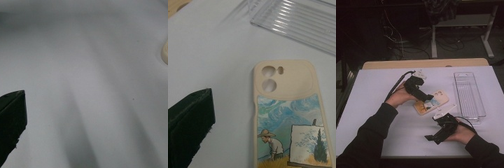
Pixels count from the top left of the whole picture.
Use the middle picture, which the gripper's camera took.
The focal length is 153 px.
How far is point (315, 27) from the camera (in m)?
0.258
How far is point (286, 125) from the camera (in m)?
0.166
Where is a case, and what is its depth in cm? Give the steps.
Location: (288, 115)
Endpoints: (255, 113), (324, 113)
Apparent size = 324 - 255 = 69 px
Physical size: about 8.0 cm
Depth = focal length * physical size / apparent size = 153 * 8.0 / 69 = 17.7 cm
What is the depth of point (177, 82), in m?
0.197
